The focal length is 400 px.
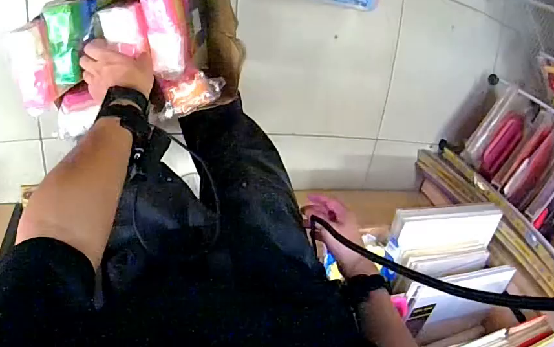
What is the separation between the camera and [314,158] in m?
1.630

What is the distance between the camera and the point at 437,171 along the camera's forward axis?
1795 millimetres

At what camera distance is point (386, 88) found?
1.590m

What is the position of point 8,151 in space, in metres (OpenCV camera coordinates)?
(-0.846, -0.095, 1.072)

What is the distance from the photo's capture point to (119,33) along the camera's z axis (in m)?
0.533

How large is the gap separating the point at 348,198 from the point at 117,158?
1.555 m

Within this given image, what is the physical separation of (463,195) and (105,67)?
5.332ft

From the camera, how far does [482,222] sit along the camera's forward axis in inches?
55.00

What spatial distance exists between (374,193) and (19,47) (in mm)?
1725

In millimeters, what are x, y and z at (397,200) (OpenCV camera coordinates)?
(632, 118, 2004)

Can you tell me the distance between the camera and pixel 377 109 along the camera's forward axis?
5.308 feet

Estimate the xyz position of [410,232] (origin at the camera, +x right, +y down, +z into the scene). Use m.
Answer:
(0.429, 0.164, 1.199)

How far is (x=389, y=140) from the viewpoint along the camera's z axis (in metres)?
1.774

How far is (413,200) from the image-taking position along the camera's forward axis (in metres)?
2.046

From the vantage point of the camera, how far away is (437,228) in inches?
49.73
